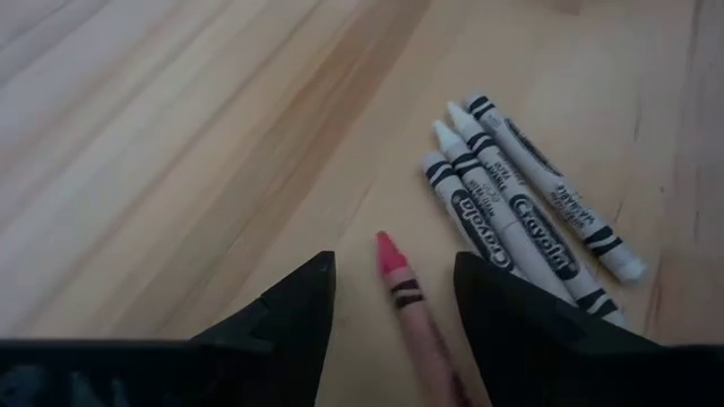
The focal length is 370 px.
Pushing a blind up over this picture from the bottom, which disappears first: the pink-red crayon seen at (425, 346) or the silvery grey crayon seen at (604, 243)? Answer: the pink-red crayon
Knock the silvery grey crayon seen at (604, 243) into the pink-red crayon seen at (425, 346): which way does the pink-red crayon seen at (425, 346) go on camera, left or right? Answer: left
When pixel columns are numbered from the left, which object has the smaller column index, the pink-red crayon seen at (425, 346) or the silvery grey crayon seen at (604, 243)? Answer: the pink-red crayon
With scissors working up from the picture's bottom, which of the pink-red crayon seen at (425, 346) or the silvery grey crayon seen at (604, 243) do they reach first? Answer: the pink-red crayon
